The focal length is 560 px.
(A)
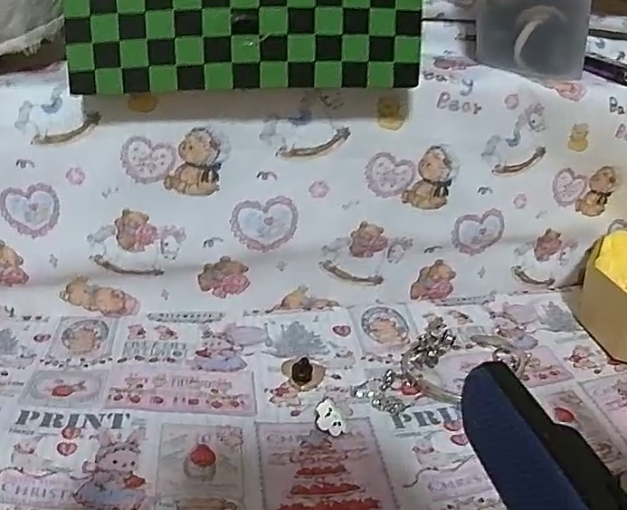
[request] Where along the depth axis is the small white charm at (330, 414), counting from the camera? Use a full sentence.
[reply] Looking through the camera, the small white charm at (330, 414) is about 0.26 m away.
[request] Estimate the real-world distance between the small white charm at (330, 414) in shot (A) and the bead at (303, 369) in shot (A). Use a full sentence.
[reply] The Euclidean distance from the small white charm at (330, 414) in shot (A) to the bead at (303, 369) in shot (A) measures 0.03 m.
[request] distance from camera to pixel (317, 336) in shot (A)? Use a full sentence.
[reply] Pixel (317, 336) in shot (A) is at a depth of 0.32 m.
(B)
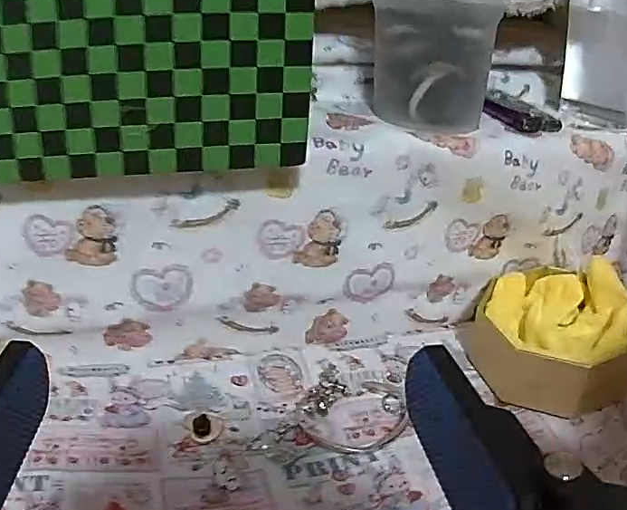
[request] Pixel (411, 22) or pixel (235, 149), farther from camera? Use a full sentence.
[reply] In terms of distance to the camera, between pixel (411, 22) and pixel (235, 149) the larger belongs to pixel (411, 22).
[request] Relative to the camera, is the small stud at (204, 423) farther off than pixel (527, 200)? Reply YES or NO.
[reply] NO
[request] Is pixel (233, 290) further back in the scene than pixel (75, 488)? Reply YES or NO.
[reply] YES
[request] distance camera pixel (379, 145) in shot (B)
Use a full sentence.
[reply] The depth at pixel (379, 145) in shot (B) is 0.33 m.
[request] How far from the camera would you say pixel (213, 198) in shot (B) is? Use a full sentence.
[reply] Pixel (213, 198) in shot (B) sits 0.30 m from the camera.
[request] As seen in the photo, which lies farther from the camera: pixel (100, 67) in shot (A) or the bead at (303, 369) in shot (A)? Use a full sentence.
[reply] When pixel (100, 67) in shot (A) and the bead at (303, 369) in shot (A) are compared by camera distance, the farther is the bead at (303, 369) in shot (A).
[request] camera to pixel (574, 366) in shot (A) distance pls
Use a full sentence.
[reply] In camera coordinates, pixel (574, 366) in shot (A) has a depth of 0.30 m.
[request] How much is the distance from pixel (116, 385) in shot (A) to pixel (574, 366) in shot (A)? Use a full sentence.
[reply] The vector from pixel (116, 385) in shot (A) to pixel (574, 366) in shot (A) has a length of 0.25 m.
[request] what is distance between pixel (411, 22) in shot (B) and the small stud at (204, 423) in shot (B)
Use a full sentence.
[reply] In the real scene, pixel (411, 22) in shot (B) and the small stud at (204, 423) in shot (B) are separated by 0.27 m, point to point.
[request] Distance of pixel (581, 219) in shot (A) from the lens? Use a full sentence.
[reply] Looking through the camera, pixel (581, 219) in shot (A) is about 0.35 m away.
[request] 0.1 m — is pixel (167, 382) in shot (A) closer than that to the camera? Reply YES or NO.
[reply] NO
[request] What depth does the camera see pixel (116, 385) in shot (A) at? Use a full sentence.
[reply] Pixel (116, 385) in shot (A) is at a depth of 0.26 m.
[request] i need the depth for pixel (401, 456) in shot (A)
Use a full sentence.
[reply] The depth of pixel (401, 456) in shot (A) is 0.24 m.
